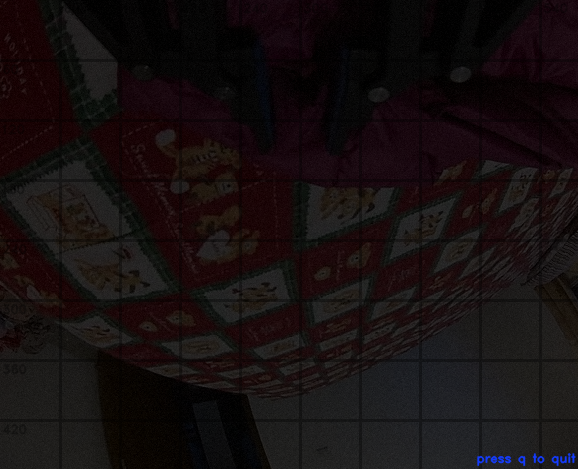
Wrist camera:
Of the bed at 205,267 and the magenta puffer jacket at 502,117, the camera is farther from the bed.
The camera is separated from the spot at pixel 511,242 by forty-seven centimetres.
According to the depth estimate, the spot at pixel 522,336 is one hundred forty-six centimetres from the camera.
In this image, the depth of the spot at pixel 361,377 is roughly one hundred seventy-nine centimetres.
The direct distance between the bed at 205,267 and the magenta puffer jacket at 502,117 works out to twenty-two centimetres.
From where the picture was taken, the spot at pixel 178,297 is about twenty-two centimetres away.
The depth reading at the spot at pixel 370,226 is twenty-three centimetres.
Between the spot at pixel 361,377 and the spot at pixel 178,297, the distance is one hundred ninety-six centimetres.
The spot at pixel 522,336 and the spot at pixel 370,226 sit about two hundred thirty-two centimetres from each other.
